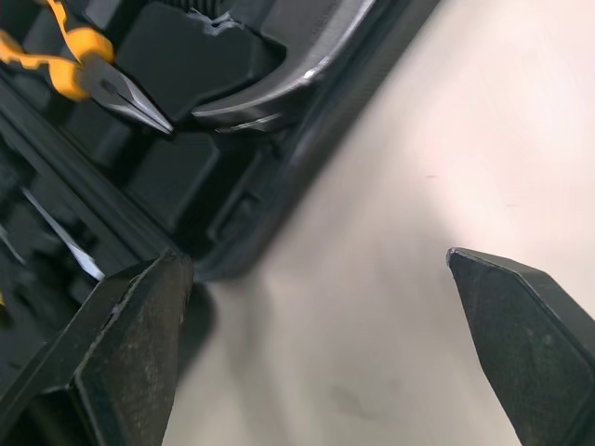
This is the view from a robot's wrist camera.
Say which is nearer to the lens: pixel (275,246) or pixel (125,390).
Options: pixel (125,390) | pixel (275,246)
pixel (125,390)
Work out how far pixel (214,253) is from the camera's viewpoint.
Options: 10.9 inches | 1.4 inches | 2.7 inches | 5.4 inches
5.4 inches
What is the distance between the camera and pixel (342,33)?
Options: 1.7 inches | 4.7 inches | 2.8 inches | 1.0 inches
4.7 inches
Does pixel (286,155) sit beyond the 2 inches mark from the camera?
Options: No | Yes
Yes
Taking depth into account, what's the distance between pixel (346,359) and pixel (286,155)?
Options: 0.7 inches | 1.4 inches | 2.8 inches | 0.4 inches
2.8 inches
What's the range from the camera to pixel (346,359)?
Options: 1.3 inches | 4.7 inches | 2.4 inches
4.7 inches
